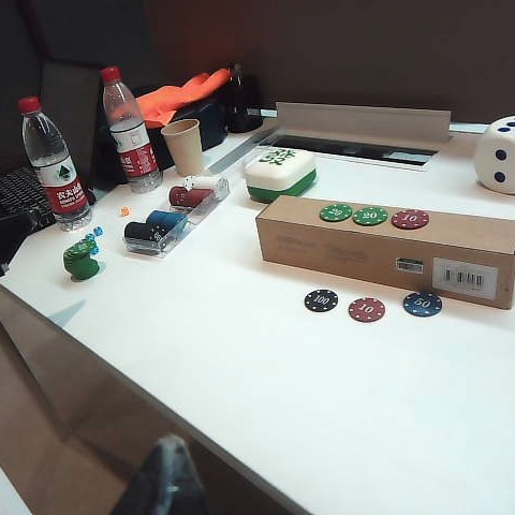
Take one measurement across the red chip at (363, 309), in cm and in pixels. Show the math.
Physical size: about 3.7 cm
Edge pixels: (349, 309), (384, 309)
Size in the image = 384 - 349 = 35 px
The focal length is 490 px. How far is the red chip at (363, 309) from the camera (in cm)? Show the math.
Distance = focal length * physical size / size in the image = 490 * 3.7 / 35 = 51.8 cm
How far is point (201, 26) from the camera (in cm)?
111.8
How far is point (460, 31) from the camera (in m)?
0.751
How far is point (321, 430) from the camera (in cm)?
42.7
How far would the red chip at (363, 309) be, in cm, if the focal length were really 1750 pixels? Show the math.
Distance = focal length * physical size / size in the image = 1750 * 3.7 / 35 = 185.0 cm
